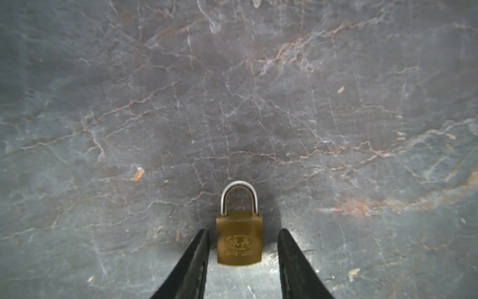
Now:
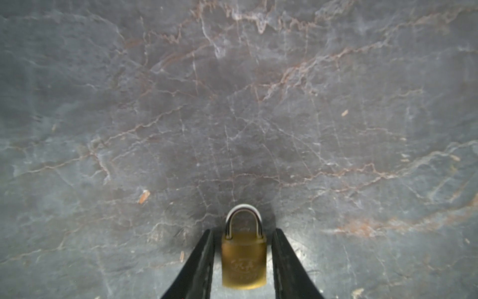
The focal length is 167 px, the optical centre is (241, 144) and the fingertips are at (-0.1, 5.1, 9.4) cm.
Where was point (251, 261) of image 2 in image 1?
[246, 238]
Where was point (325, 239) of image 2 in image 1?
[321, 218]
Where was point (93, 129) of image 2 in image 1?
[86, 105]
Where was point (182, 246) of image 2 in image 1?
[178, 225]
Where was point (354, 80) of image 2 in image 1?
[350, 57]
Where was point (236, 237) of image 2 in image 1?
[231, 214]
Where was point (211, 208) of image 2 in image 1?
[206, 187]
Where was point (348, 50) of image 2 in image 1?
[344, 26]
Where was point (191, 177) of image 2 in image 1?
[186, 155]
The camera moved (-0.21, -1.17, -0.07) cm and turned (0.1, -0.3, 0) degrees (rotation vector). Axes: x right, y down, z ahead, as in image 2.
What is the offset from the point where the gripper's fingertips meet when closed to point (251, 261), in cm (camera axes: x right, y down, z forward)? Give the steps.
Match in image 1: (246, 238)
Lens distortion: small
With the camera's turn undone = (246, 238) rotated by (-0.1, 0.3, 0) degrees = (247, 238)
Parallax in y = 238 - 261 = -23 px
Pixels from centre = 238 - 144 = 94 px
Depth = (focal length * move down - pixels from centre * move ahead) / parallax = (167 * (-1.17) - 94 * (-0.07)) / (-23) = (-195.39 - (-6.58)) / (-23) = -188.81 / (-23) = 8.2 cm
Right of the camera ≈ 0.5 cm
Down from the camera ≈ 5.4 cm
Offset = (right, down, depth) - fingertips = (0.5, 5.4, 8.2) - (-0.1, 5.1, 9.4) = (0.6, 0.3, -1.2) cm
If I closed now, would that point be between the fingertips? yes
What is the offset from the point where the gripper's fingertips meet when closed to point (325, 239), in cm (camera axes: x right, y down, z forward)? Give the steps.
Match in image 1: (321, 218)
Lens distortion: small
With the camera's turn undone = (321, 218) rotated by (-0.1, 0.3, 0) degrees = (322, 219)
Parallax in y = 219 - 239 = -20 px
Pixels from centre = 219 - 144 = 75 px
Depth = (focal length * move down - pixels from centre * move ahead) / parallax = (167 * (-1.17) - 75 * (-0.07)) / (-20) = (-195.39 - (-5.25)) / (-20) = -190.14 / (-20) = 9.5 cm
Right of the camera ≈ 4.7 cm
Down from the camera ≈ 5.0 cm
Offset = (right, down, depth) - fingertips = (4.7, 5.0, 9.5) - (-0.1, 5.1, 9.4) = (4.8, -0.1, 0.1) cm
If I closed now, would that point be between the fingertips? maybe
